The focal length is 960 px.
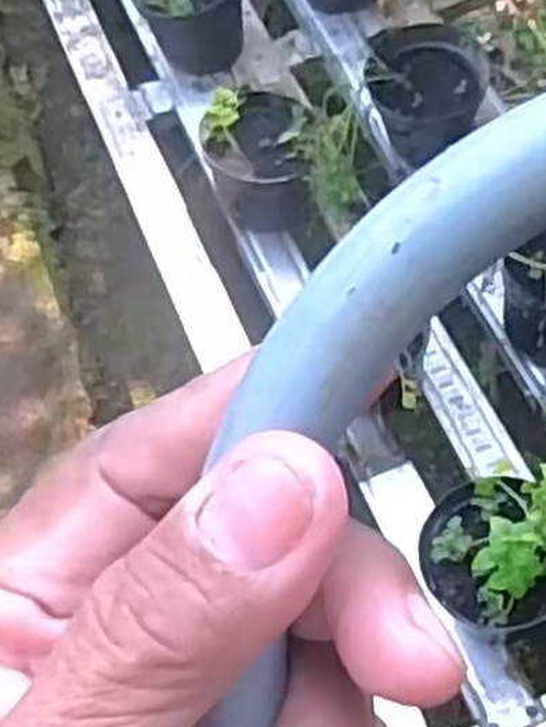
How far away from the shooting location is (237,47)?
63.21 inches

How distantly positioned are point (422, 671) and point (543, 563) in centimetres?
87.8

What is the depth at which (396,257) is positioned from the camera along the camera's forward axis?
12.8cm

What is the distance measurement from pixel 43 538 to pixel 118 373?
161.1 cm

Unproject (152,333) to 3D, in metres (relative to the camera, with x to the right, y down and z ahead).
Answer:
(-0.212, -0.046, 1.807)

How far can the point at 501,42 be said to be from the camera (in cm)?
194.9

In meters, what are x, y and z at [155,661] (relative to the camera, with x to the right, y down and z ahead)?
(-0.014, 0.036, 0.115)

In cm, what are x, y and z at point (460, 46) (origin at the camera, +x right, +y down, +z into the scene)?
(26.8, -43.7, 139.0)

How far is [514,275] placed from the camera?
3.903 ft

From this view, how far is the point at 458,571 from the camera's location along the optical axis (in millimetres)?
987

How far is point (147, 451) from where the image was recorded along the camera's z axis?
147mm

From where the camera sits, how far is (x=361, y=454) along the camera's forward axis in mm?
1200

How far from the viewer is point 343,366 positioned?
5.07 inches

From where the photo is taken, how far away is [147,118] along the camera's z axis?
156.0 cm
